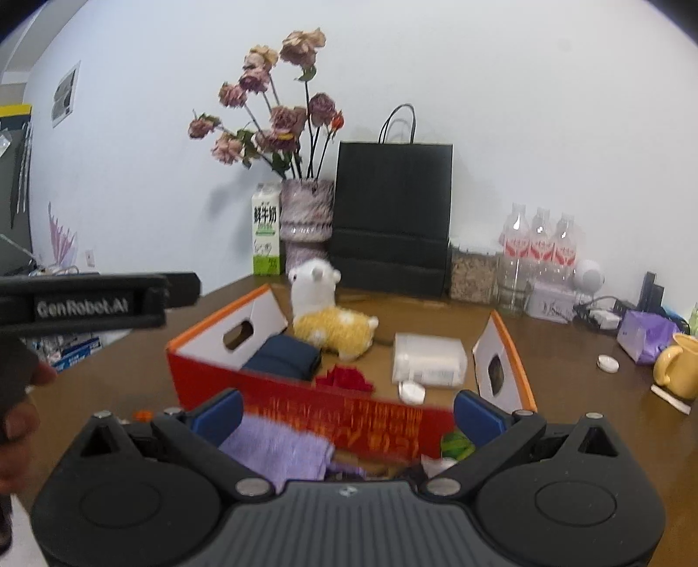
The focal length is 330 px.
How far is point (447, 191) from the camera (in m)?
0.597
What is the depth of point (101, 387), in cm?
31.9
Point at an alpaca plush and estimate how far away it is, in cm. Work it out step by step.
Pixel: (326, 326)
Endpoints: (290, 271), (359, 356)
Apparent span = √((359 - 290)² + (356 - 271)²) = 109 px
Real span ≈ 14.2 cm
Depth = focal length × real span / apparent span = 330 × 14.2 / 109 = 43.0 cm
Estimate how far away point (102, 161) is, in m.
1.038
